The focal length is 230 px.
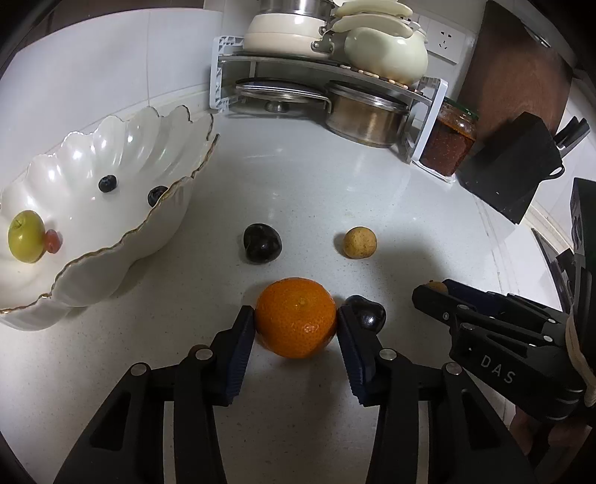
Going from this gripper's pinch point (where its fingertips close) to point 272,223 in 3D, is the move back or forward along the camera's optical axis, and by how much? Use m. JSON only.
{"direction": "forward", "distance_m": 0.061}

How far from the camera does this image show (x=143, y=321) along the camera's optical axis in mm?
119

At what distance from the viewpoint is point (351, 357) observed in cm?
8.2

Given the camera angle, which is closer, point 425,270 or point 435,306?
point 435,306

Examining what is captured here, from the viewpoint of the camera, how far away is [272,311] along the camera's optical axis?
4.16 inches

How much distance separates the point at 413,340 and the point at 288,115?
45.2cm

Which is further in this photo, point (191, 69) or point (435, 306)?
point (191, 69)

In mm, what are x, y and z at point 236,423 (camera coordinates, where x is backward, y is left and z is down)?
(-93, 31, 90)

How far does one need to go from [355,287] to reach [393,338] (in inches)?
1.83

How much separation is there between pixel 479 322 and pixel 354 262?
0.107 m

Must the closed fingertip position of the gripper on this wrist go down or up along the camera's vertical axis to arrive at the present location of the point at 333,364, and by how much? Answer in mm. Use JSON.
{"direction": "down", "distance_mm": 31}

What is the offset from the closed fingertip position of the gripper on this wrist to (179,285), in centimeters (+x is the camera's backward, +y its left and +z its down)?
(-1.0, 7.8, -1.3)

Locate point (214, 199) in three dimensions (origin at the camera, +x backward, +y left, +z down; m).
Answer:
(-0.203, 0.076, -0.050)

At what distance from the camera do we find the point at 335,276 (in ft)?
0.544

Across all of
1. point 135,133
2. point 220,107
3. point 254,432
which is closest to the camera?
point 254,432

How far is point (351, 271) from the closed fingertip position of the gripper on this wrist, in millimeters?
63

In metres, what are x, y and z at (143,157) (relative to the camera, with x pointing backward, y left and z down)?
(-0.205, 0.174, -0.110)

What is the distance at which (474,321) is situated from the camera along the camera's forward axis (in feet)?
0.297

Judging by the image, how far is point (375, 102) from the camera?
0.954ft

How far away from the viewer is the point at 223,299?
14.1cm

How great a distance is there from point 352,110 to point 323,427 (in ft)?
1.339

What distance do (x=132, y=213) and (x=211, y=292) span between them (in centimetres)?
11.3

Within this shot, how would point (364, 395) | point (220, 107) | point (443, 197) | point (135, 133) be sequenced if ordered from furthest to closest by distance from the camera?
point (220, 107) → point (443, 197) → point (135, 133) → point (364, 395)

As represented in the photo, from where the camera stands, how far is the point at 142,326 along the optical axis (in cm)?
11.6

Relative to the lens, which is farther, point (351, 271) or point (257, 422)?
point (351, 271)

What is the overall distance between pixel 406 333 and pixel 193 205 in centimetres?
20.7

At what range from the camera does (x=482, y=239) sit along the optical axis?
0.801ft
